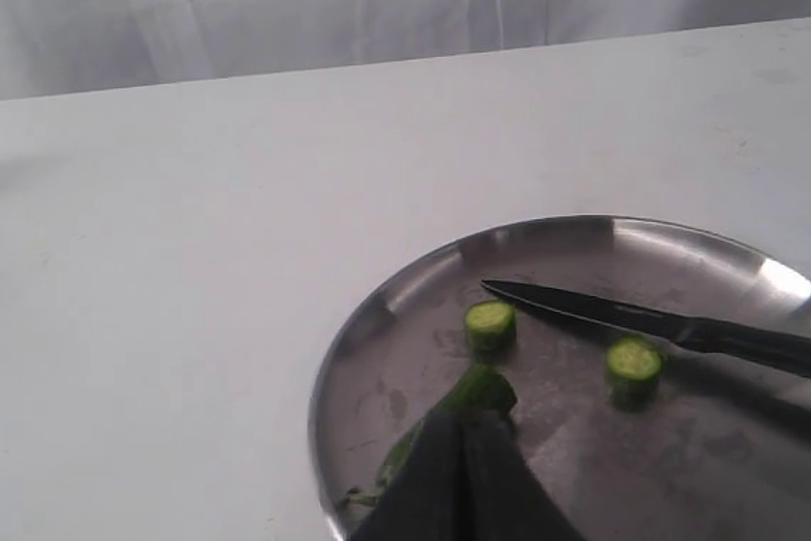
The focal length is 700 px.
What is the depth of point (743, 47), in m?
0.660
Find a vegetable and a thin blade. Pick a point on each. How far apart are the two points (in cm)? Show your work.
Vegetable: at (488, 319), depth ≈ 35.8 cm
Thin blade: at (571, 305), depth ≈ 37.2 cm
Offset across the image ≈ 4.5 cm
Depth offset = 37.2 - 35.8 = 1.4 cm
Distance = sqrt(offset across the image^2 + depth offset^2) = sqrt(4.5^2 + 1.4^2) = 4.7 cm
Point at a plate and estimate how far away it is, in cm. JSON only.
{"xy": [747, 497], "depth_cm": 27.5}
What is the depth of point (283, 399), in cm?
33.9
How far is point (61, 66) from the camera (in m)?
0.810
